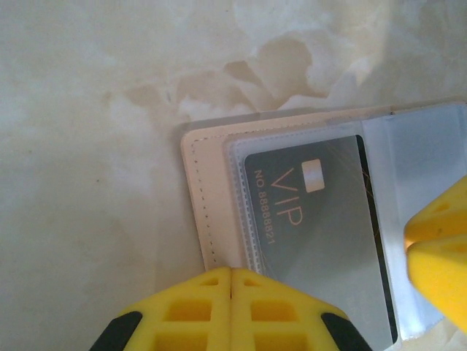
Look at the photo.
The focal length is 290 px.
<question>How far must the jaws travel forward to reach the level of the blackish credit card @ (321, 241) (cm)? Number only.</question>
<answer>1.7</answer>
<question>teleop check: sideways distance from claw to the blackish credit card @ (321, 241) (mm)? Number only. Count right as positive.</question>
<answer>34</answer>
